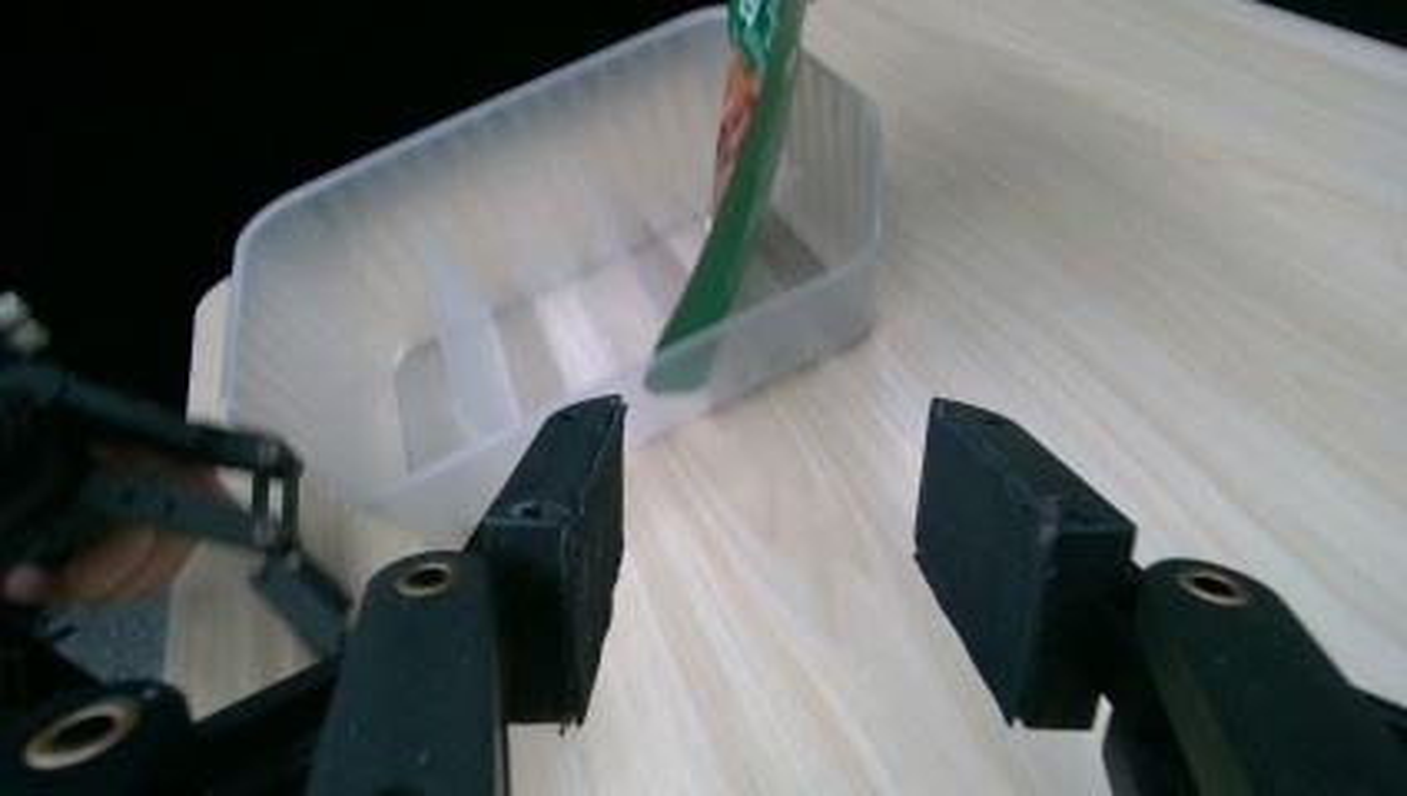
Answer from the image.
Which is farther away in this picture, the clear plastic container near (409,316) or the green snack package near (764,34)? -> The clear plastic container
